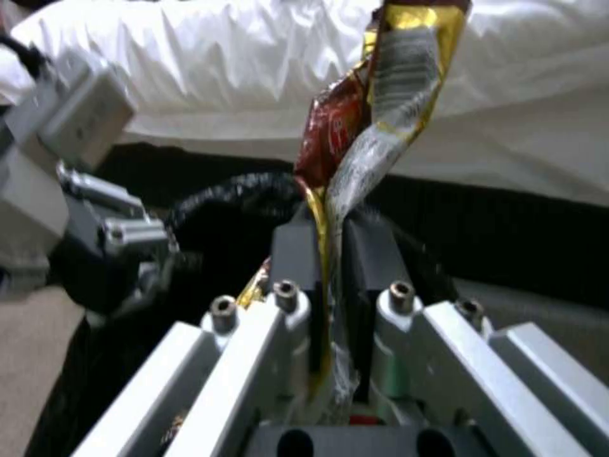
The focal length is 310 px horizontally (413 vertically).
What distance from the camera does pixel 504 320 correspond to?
49.6cm

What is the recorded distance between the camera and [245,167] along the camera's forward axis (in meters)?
0.640

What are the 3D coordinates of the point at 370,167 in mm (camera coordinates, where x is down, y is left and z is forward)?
(-15, -21, 101)

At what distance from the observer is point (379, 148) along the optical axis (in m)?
0.102

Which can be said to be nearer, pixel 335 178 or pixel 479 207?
pixel 335 178

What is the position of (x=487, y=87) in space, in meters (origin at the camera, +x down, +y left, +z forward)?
(-0.147, -0.255, 0.429)

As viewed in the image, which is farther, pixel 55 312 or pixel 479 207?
pixel 55 312

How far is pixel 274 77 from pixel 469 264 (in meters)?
0.415

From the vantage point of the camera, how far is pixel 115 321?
0.182 meters

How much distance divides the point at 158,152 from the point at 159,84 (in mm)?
127

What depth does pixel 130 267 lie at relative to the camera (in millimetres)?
181

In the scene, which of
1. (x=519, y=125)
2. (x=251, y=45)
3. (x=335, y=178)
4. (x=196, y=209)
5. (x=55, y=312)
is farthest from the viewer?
(x=55, y=312)

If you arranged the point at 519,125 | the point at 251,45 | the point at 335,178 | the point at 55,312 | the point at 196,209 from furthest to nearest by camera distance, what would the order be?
the point at 55,312 > the point at 251,45 > the point at 519,125 > the point at 196,209 > the point at 335,178

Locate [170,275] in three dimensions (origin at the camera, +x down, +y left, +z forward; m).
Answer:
(0.025, 0.091, 0.208)

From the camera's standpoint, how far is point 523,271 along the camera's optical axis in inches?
19.68

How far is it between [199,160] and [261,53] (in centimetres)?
23.4

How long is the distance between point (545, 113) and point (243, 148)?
0.489m

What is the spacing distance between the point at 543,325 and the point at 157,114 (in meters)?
0.760

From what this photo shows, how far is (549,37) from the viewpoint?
0.390m

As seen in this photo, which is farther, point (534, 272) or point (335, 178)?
point (534, 272)

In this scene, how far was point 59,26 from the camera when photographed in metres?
0.658

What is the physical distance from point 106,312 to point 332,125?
155 mm

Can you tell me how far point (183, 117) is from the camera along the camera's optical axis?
0.622 m
